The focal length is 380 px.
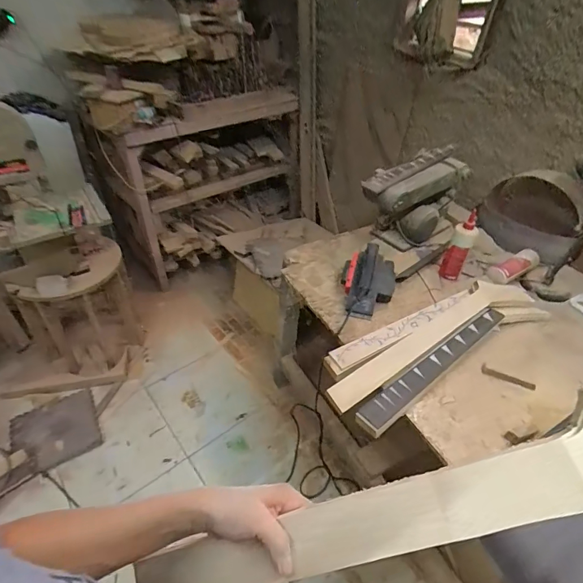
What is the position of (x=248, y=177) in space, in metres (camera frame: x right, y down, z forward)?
(-0.239, -0.640, 2.141)

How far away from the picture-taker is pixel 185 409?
5.246 ft

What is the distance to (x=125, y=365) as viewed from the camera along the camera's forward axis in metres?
1.645

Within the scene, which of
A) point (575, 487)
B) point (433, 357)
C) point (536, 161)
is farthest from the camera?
point (536, 161)

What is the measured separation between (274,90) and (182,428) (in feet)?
5.491

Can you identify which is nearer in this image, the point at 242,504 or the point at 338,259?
the point at 242,504

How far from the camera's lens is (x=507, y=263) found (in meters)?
1.242

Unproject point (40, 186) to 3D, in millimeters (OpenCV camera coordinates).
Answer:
(-790, -331, 1203)

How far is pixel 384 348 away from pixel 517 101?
3.494 feet

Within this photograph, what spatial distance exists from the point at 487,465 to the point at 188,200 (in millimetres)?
1799

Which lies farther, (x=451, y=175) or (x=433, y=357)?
(x=451, y=175)

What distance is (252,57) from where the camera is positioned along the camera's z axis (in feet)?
5.883

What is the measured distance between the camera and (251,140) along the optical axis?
201.9cm

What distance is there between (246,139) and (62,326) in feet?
4.075

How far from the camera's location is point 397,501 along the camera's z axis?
1.133ft

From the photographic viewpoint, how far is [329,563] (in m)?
0.361

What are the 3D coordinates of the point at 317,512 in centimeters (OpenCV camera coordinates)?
(2.6, 22.3, 38.5)

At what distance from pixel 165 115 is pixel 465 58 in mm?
1208

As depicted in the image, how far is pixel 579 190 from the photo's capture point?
4.110ft

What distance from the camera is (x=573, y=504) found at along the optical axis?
0.918ft

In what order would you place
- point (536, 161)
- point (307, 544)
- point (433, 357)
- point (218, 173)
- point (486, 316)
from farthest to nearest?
point (218, 173)
point (536, 161)
point (486, 316)
point (433, 357)
point (307, 544)

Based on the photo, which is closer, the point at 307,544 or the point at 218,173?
the point at 307,544

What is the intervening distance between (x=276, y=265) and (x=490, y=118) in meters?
1.060
